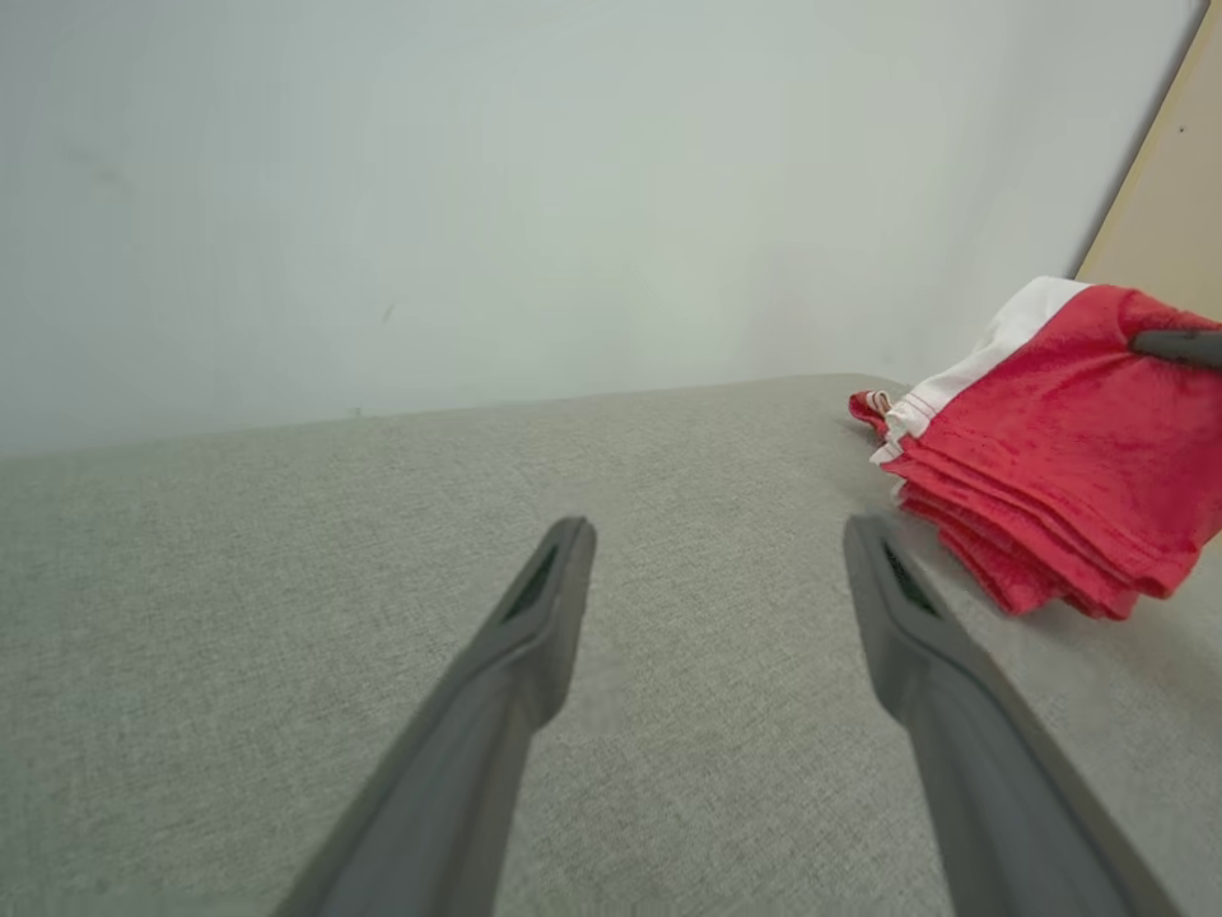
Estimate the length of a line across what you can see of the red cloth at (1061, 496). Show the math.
True size ≈ 14.0 cm
Edge pixels: (972, 571), (1213, 372)
Size in pixels = √((1213 - 972)² + (571 - 372)²) = 313 px
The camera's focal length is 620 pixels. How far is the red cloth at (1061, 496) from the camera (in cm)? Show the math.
Depth = focal length × true size / size in pixels = 620 × 14.0 / 313 = 27.7 cm
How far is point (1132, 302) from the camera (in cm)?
29.7
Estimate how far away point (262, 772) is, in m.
0.145
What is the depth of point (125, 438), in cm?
41.0
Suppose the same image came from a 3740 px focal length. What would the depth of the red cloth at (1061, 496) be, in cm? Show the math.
Depth = focal length × true size / size in pixels = 3740 × 14.0 / 313 = 167.3 cm
